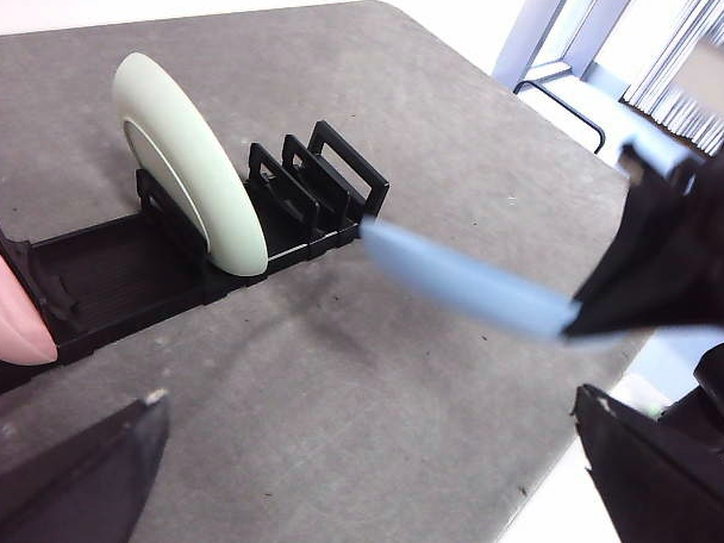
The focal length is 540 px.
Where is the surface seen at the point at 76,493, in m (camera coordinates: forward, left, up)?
(0.091, 0.047, -0.037)

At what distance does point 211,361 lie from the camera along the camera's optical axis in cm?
46.4

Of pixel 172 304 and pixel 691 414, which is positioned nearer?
pixel 172 304

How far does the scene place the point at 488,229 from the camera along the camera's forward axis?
70.7 centimetres

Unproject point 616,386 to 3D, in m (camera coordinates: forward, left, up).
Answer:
(0.587, -0.278, -0.126)

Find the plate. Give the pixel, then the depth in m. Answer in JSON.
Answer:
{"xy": [460, 285], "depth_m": 0.360}

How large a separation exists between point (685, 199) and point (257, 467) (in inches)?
13.33

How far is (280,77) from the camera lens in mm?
800

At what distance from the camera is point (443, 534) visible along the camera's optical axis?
0.421 m

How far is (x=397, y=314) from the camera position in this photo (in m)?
0.559

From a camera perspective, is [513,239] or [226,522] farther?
[513,239]

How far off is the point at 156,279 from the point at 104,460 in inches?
16.73

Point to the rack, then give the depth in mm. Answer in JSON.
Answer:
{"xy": [103, 275], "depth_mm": 485}

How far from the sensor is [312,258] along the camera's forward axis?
576 mm

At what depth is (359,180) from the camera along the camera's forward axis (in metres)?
0.670

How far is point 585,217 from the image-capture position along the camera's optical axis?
796 millimetres

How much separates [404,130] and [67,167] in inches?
17.76

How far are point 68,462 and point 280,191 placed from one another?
0.519 metres

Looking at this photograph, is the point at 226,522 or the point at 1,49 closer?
the point at 226,522
